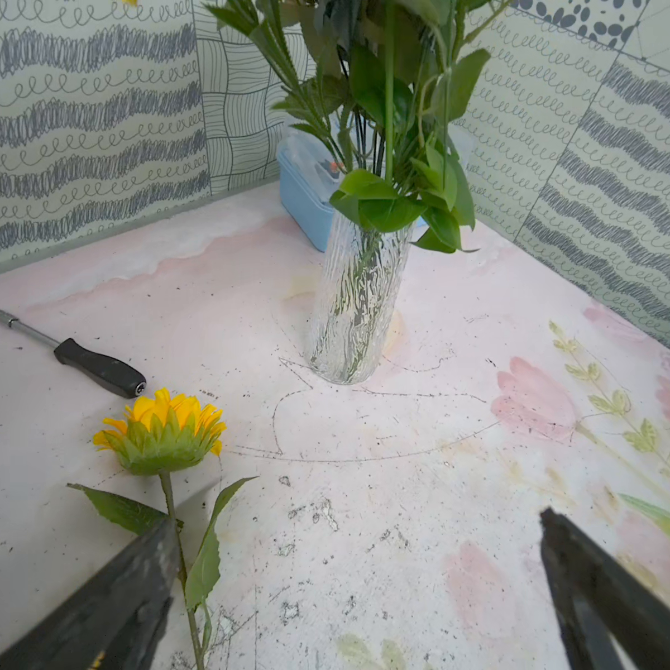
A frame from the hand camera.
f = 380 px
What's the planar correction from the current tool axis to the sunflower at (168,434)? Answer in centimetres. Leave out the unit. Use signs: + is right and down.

(-14.3, 10.6)

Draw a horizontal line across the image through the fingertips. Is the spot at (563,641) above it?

no

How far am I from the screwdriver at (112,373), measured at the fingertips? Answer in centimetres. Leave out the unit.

32.9

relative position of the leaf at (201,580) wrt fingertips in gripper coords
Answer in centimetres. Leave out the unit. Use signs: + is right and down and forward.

(-10.9, 17.5, 9.5)

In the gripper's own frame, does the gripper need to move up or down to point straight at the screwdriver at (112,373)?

down

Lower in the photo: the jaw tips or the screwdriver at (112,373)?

the jaw tips

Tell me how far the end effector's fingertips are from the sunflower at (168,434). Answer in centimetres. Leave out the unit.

23.5

